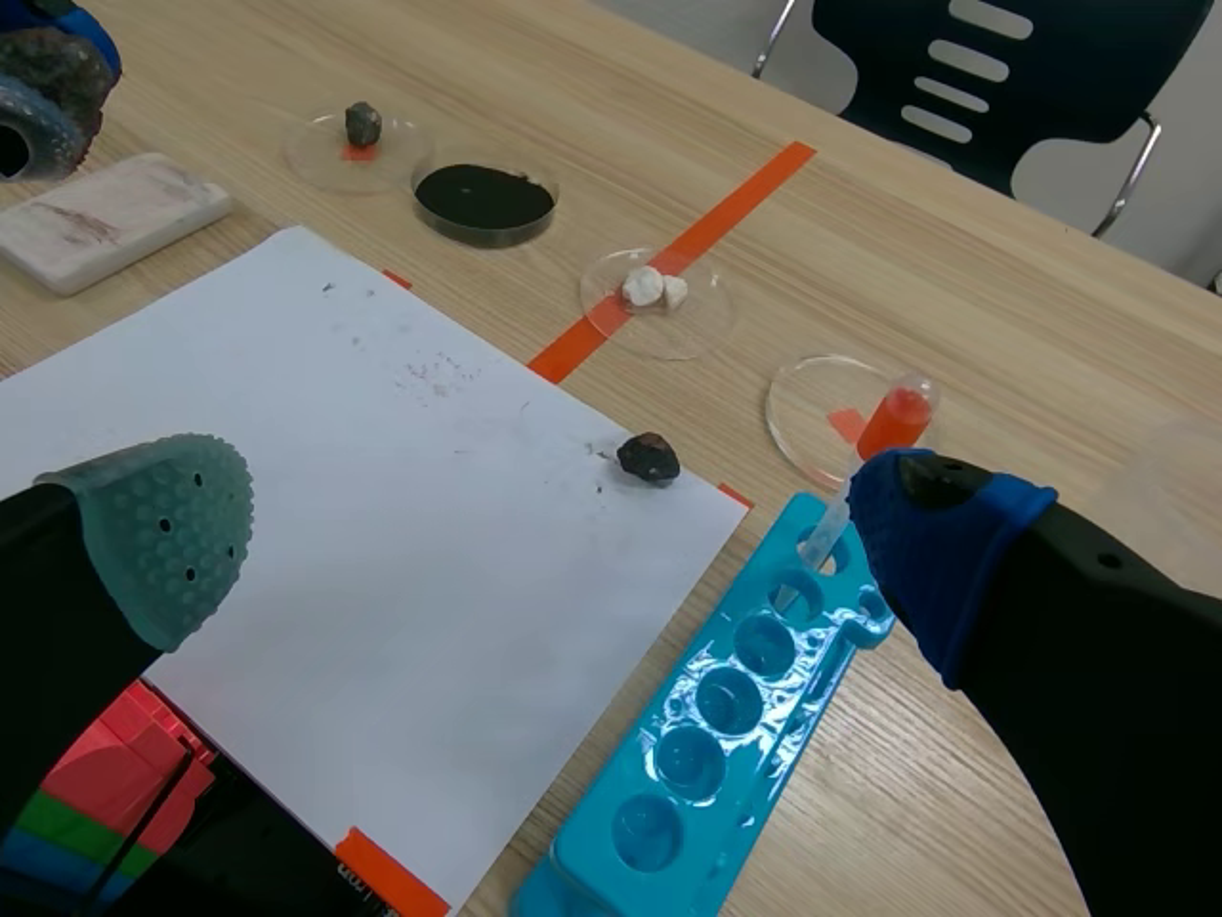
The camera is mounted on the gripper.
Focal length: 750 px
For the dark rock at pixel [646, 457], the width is 0.8 in.
